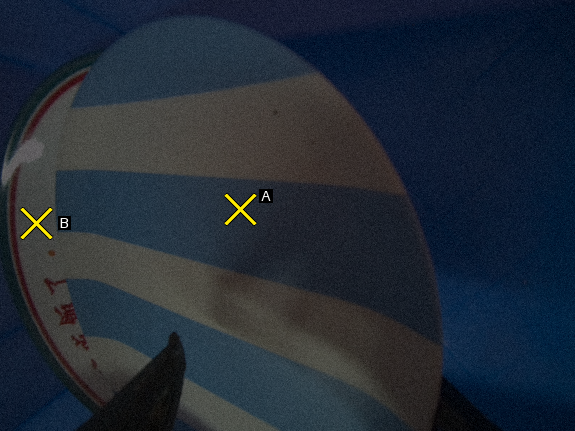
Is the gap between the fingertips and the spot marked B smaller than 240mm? Yep.
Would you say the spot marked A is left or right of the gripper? Pretty sure it's left.
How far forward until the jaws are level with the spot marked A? Close to 19mm.
